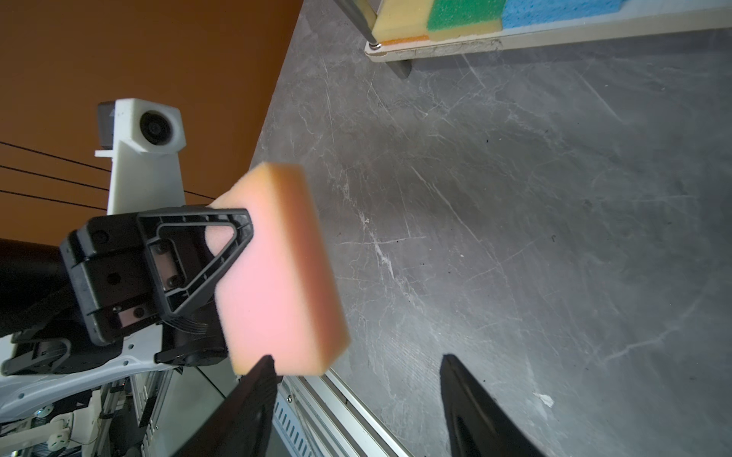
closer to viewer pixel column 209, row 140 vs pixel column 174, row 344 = Pixel column 174, row 344.
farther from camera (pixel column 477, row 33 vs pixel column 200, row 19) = Pixel column 200, row 19.
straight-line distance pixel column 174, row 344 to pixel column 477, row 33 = 489 mm.
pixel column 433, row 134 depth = 323 mm.
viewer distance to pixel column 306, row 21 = 581 mm.
